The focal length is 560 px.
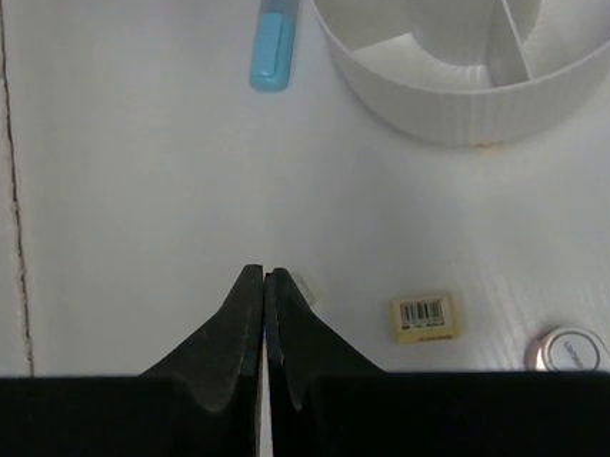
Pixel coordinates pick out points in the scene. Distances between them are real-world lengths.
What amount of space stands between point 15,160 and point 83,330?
0.441ft

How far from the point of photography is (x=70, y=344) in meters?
0.344

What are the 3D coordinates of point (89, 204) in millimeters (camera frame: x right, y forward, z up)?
(-141, 359, 15)

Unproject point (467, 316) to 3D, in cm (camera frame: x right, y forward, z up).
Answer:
(8.2, 29.0, -4.4)

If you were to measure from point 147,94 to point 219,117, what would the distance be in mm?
56

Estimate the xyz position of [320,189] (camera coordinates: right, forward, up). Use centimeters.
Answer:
(0.8, 32.2, 2.3)

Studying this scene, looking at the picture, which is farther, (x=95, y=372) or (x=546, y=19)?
(x=95, y=372)

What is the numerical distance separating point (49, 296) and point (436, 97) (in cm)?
26.9

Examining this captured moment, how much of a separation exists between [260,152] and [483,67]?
13.2 cm

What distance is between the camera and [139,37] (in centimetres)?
37.3

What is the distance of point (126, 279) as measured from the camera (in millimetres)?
342

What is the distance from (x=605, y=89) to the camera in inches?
11.54

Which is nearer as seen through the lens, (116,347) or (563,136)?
(563,136)

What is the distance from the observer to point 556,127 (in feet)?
0.971

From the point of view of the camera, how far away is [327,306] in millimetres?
309

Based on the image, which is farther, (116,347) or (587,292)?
(116,347)

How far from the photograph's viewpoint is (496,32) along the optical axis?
24.2cm

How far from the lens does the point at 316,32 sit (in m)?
0.341

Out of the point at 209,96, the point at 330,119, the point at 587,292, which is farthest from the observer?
the point at 209,96

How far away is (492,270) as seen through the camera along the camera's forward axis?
0.291m

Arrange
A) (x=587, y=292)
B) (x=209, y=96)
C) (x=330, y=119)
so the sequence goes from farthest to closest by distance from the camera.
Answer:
(x=209, y=96) > (x=330, y=119) > (x=587, y=292)

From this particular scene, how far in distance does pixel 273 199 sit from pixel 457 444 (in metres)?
0.298
